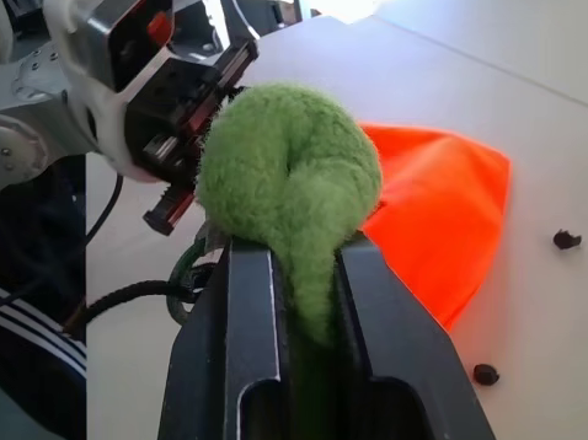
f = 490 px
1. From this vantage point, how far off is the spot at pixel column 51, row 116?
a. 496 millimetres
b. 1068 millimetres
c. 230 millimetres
c. 230 millimetres
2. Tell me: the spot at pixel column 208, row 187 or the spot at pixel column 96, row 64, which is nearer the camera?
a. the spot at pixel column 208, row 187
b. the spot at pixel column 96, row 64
a. the spot at pixel column 208, row 187
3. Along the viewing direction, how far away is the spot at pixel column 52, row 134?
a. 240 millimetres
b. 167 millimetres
a. 240 millimetres
